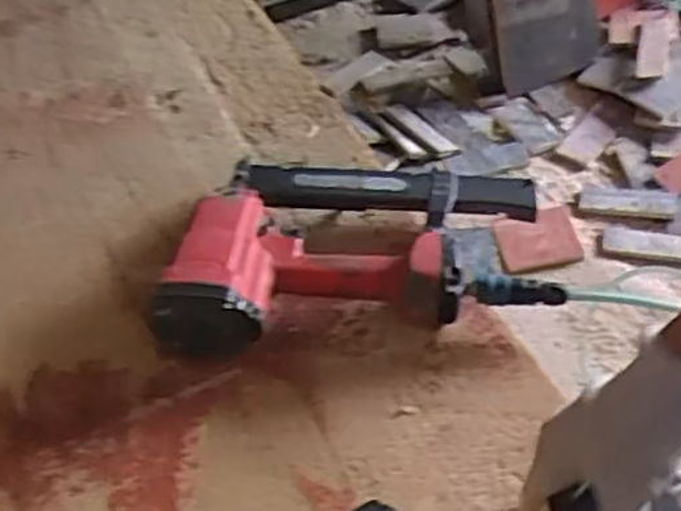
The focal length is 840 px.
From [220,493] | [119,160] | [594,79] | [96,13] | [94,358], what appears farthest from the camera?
[594,79]

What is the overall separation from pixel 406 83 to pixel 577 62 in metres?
0.46

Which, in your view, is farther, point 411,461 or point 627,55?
point 627,55

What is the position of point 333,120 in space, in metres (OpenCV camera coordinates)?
(-0.007, -0.150, 0.939)

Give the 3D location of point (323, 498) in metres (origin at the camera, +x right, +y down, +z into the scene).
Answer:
(-0.013, 0.183, 0.637)

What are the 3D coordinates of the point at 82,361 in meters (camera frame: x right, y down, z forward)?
(-0.225, 0.092, 0.742)

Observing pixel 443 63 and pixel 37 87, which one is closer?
pixel 37 87

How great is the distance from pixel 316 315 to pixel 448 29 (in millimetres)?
1682

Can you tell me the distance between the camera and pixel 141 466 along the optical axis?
66.6 cm

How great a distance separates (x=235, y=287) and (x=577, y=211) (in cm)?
121.2

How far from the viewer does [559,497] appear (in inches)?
19.19

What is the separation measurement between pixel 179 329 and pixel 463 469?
0.25 meters

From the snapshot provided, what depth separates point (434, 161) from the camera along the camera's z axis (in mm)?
1867

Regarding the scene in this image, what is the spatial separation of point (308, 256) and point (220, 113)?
0.950 ft

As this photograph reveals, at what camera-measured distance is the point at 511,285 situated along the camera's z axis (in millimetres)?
727

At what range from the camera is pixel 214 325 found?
0.69 meters

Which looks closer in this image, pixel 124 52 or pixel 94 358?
pixel 94 358

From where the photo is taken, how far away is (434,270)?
27.84 inches

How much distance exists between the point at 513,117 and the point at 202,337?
4.817 ft

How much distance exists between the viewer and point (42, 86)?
3.295 ft

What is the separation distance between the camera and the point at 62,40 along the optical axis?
106.6 centimetres

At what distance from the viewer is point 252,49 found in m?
1.05

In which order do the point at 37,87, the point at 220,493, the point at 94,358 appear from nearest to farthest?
the point at 220,493
the point at 94,358
the point at 37,87
